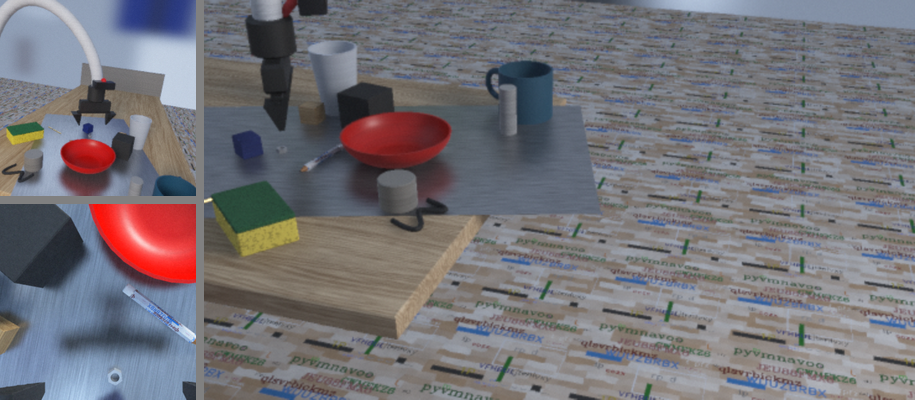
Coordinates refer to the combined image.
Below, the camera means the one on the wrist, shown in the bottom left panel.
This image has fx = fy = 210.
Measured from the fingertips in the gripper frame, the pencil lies 44 millimetres right, 48 millimetres up and 44 millimetres forward.
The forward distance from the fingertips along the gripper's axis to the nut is 50 millimetres.
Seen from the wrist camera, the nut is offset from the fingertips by 1 millimetre right.
